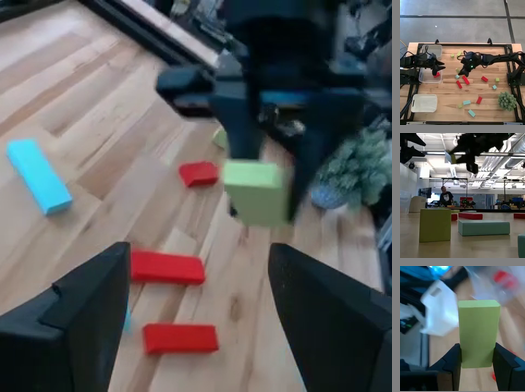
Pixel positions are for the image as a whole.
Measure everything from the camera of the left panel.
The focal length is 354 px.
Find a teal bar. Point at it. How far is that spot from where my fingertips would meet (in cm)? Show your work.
Where the fingertips would meet: pixel (207, 261), depth ≈ 11.0 cm
Teal bar: pixel (37, 173), depth ≈ 36.9 cm
Ahead = object depth - fingertip depth = 36.9 - 11.0 = 25.9 cm
Right of the fingertips ≈ -15.3 cm
Down from the fingertips ≈ -4.6 cm
Total distance = sqrt(ahead^2 + right^2 + down^2) = sqrt(25.9^2 + (-15.3)^2 + (-4.6)^2) = 30.4 cm
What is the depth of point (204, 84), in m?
0.262
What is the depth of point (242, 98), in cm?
23.0
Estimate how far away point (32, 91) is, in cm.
45.8
